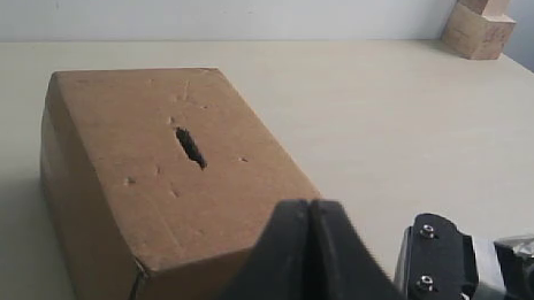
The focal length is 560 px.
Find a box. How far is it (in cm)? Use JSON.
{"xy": [166, 176], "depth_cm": 34.6}
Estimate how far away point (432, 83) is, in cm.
87.2
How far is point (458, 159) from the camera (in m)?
0.69
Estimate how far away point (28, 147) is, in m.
0.49
